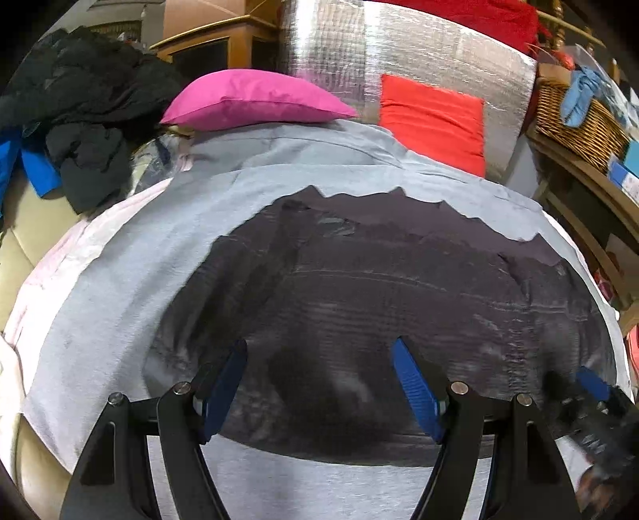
Which one is less deep in the scene, the point at (373, 112) or the red cushion? -> red cushion
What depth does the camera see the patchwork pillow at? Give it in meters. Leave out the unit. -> not found
Check whether the camera can see a pink pillow. Answer yes or no. -> yes
Compared with the point at (310, 365), is the large dark garment seen at (380, 312) closer to the camera? Answer yes or no. -> no
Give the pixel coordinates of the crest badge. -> not found
